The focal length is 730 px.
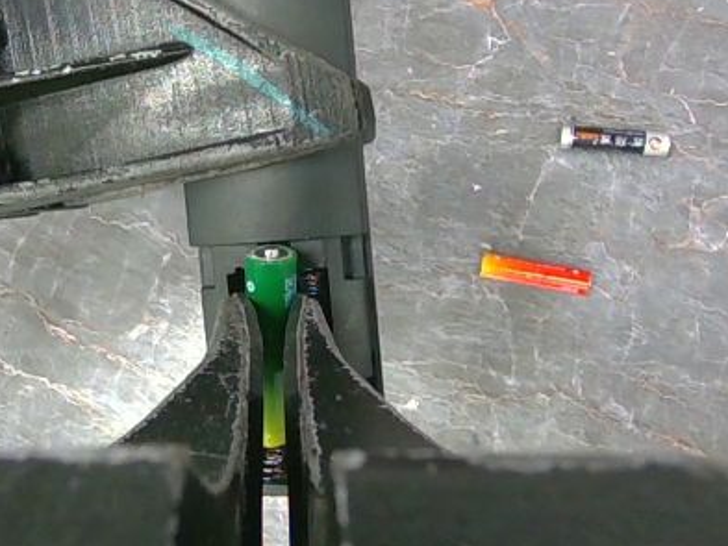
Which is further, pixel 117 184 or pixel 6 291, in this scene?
pixel 6 291

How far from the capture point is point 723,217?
0.307m

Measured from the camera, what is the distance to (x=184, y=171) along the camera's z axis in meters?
0.138

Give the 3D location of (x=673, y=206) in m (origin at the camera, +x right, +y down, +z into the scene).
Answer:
(0.126, -0.028, 0.309)

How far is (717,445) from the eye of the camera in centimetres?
29.5

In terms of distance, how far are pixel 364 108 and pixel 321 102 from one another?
1.1 cm

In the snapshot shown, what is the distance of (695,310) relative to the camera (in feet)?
0.992

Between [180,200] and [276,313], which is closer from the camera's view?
[276,313]

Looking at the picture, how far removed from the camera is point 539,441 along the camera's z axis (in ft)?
0.989

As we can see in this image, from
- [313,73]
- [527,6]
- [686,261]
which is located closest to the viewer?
[313,73]

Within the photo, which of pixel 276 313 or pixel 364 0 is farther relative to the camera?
pixel 364 0

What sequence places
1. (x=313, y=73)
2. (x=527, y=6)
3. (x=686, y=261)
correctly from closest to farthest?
(x=313, y=73) → (x=686, y=261) → (x=527, y=6)

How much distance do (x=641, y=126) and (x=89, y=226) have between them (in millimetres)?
253

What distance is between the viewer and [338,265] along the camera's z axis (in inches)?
5.95

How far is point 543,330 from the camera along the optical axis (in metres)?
0.308

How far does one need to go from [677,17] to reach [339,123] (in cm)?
24.6

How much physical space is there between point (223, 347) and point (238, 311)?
0.066ft

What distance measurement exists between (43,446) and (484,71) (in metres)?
0.264

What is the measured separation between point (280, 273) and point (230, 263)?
0.015 m

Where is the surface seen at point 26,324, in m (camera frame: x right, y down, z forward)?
(-0.161, 0.025, 0.333)

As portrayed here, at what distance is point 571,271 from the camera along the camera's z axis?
0.301 meters

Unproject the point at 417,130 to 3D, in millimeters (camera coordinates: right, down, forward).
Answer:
(24, -64, 326)

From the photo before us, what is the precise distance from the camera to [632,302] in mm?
305
